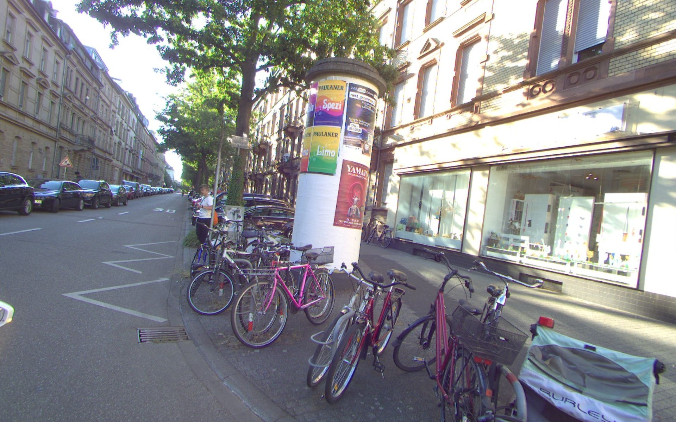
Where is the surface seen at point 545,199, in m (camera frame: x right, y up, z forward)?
(5.78, 0.56, 9.76)

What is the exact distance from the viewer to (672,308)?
6.40 meters

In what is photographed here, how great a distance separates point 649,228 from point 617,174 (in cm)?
409

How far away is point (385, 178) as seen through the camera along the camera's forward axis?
17.1 m

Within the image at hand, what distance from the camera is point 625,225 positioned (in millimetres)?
7866

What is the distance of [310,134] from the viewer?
667 cm

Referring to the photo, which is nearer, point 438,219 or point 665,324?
point 665,324

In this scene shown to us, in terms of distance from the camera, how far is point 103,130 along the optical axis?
47.7 metres

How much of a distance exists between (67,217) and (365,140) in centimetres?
1413

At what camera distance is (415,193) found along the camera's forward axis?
14.9 m

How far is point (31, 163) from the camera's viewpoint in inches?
1102

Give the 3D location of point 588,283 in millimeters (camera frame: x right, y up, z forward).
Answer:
(5554, -1345, 7745)

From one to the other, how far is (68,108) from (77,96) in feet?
12.5

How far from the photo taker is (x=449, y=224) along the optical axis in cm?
1295

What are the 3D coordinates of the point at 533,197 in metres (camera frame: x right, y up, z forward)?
(5.65, 0.63, 10.08)

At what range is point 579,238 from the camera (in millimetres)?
8855

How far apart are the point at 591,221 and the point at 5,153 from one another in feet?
107

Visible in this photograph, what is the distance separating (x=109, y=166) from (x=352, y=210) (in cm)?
5826

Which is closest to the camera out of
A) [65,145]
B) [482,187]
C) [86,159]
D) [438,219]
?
[482,187]

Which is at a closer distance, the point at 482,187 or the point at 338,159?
the point at 338,159

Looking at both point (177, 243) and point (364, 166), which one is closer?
point (364, 166)

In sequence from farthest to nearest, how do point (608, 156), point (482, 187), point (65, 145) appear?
point (65, 145) > point (482, 187) > point (608, 156)

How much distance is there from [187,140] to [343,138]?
92.2ft
